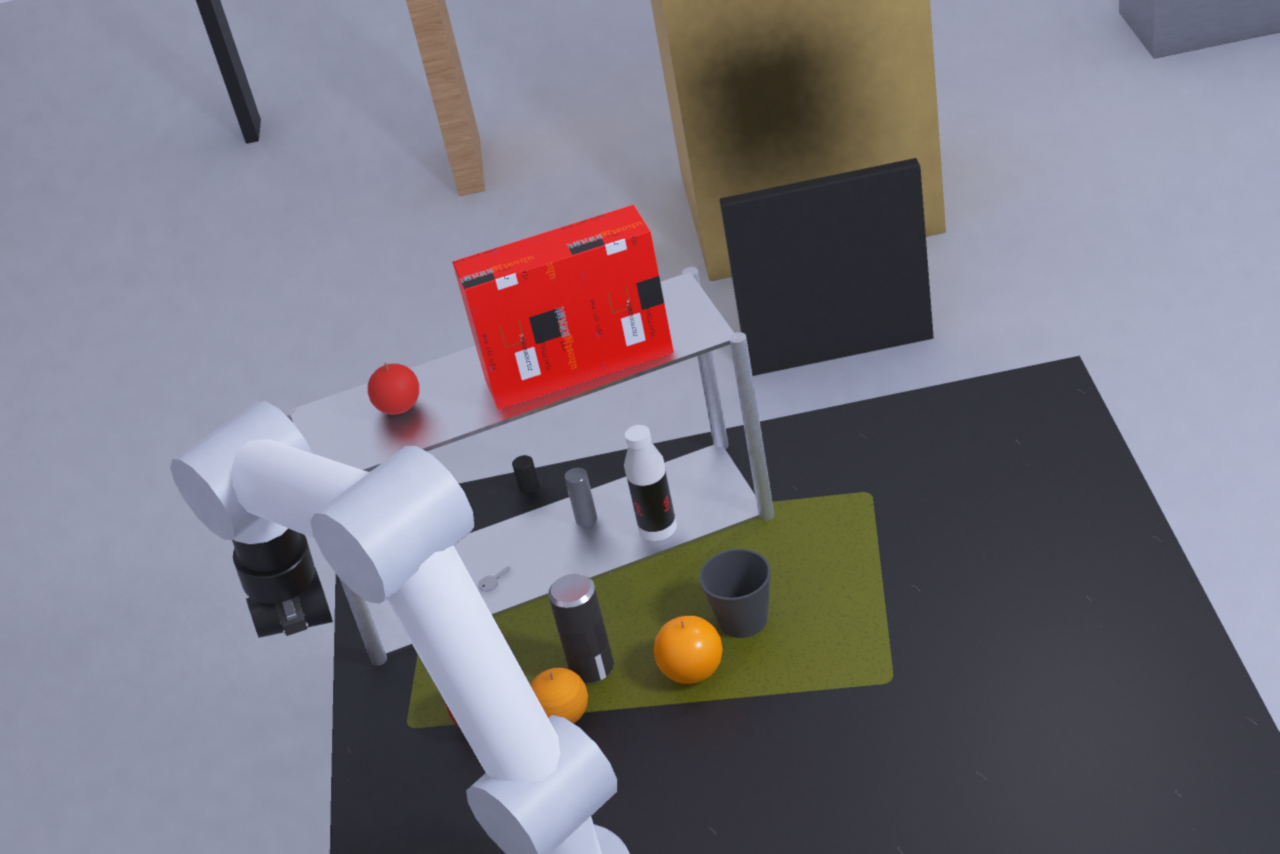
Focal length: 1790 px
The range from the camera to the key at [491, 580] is 2.23 meters.
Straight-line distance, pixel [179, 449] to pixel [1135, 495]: 2.58 meters.
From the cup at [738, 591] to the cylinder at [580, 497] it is 0.25 meters.
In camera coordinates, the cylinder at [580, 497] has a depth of 2.25 meters.
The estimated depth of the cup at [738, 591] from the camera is 2.13 meters.
